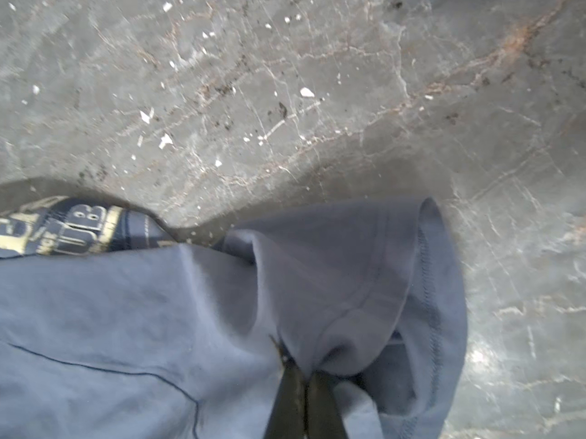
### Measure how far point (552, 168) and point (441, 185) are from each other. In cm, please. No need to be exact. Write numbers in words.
Six centimetres.

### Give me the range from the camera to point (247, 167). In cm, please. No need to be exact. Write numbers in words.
Twenty-one centimetres.

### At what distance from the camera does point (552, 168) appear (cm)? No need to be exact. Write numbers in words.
Sixteen centimetres.

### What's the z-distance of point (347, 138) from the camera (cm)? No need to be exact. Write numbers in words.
Nineteen centimetres.

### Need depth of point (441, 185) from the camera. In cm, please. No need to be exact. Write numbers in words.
Eighteen centimetres.

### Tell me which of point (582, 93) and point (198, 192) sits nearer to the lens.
Point (582, 93).

